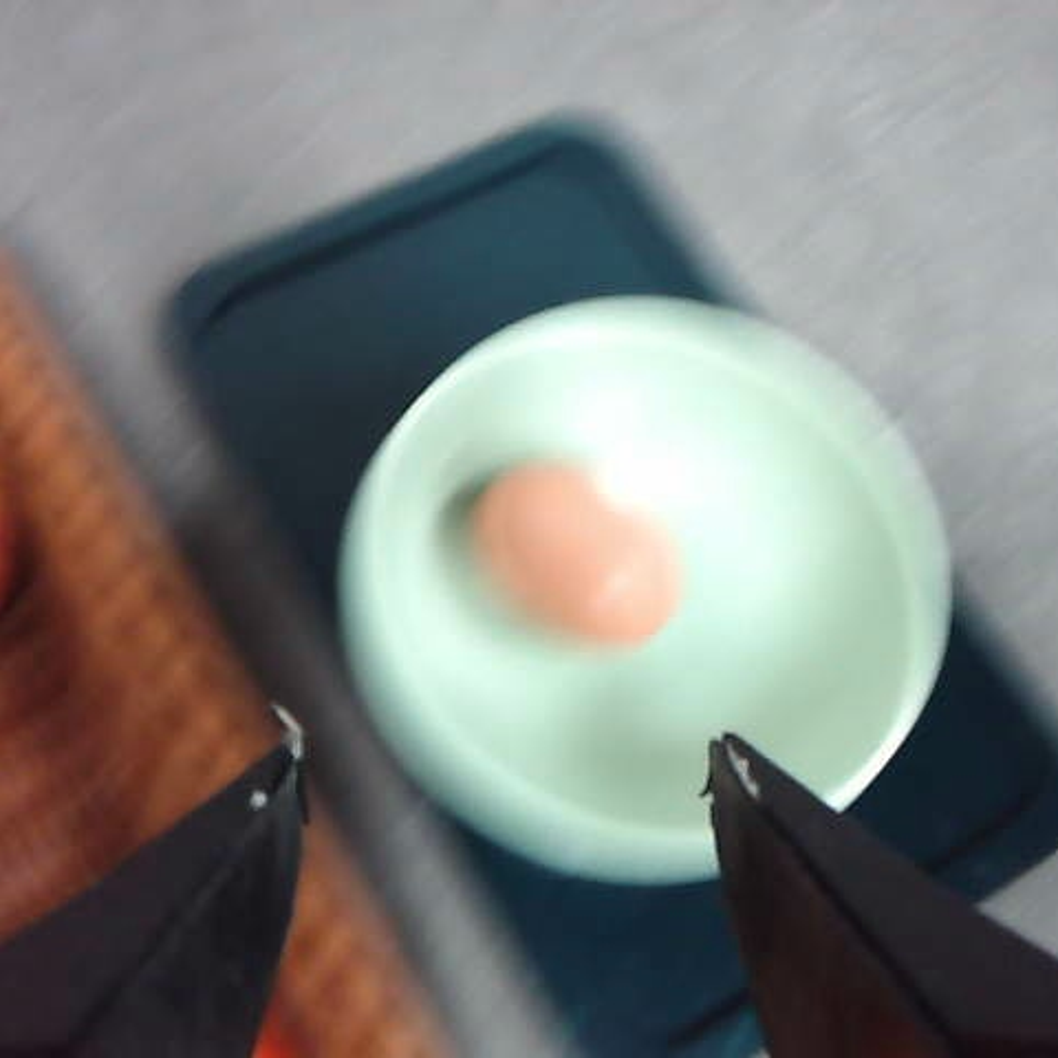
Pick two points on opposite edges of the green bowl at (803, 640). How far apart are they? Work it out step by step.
True size ≈ 13.9 cm
Edge pixels: (436, 381), (852, 797)
Size in the image = √((852 - 436)² + (797 - 381)²) = 588 px
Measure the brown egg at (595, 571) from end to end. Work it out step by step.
True size ≈ 6.3 cm
Edge pixels: (486, 491), (664, 621)
Size in the image = √((664 - 486)² + (621 - 491)²) = 220 px
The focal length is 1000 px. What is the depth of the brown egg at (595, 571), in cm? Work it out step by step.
Depth = focal length · true size / size in the image = 1000 · 6.3 / 220 = 28.6 cm
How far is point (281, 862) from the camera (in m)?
0.112
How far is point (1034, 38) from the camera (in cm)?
37.6
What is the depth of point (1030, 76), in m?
0.370
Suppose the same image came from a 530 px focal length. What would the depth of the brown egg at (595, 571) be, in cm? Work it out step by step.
Depth = focal length · true size / size in the image = 530 · 6.3 / 220 = 15.2 cm
